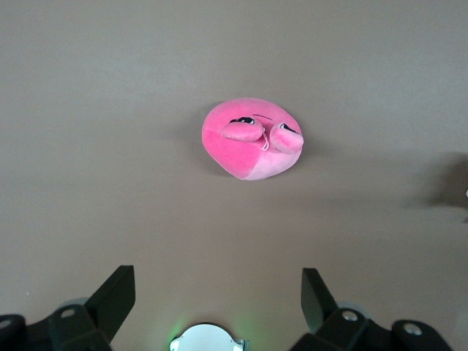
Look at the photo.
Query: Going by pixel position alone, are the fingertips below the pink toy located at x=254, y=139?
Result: Yes.
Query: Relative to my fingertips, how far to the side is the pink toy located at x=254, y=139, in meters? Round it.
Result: Right: 0.04 meters.
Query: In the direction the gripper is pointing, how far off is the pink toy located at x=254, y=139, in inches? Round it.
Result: Approx. 10 inches.
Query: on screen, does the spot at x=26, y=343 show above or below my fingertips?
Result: Below.
